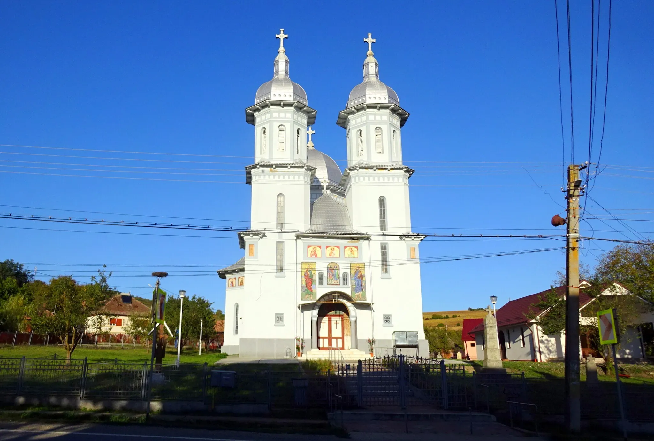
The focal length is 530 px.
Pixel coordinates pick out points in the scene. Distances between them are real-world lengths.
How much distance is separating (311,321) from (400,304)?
6.09 meters

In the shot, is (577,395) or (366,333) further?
(366,333)

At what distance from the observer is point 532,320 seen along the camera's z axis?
1358 inches

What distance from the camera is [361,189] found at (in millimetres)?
38281

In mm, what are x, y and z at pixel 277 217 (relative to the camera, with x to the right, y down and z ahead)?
(-3416, -223, 37000)

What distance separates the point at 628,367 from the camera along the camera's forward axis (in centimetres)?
2827

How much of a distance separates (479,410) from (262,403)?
6.74 m

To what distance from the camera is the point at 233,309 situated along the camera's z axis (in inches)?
1596

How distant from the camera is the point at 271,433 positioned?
13.2 m

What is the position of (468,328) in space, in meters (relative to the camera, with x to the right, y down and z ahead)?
(15.43, 11.79, 57.84)

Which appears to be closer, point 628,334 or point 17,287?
point 628,334

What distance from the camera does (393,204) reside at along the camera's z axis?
125 feet

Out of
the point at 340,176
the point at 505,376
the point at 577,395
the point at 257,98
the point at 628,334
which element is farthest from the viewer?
the point at 340,176

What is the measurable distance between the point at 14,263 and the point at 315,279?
200 feet

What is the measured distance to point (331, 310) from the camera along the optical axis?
3569cm

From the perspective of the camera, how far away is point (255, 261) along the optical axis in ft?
116

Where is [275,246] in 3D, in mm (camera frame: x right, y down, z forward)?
(-3500, 1734, 36031)

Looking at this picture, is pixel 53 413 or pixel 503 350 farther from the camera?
pixel 503 350

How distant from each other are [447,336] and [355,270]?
29086 millimetres

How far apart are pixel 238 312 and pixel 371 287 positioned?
1101 centimetres

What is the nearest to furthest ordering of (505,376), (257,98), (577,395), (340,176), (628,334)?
(577,395)
(505,376)
(628,334)
(257,98)
(340,176)

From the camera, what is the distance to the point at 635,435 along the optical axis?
572 inches

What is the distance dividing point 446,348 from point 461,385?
43.1 m
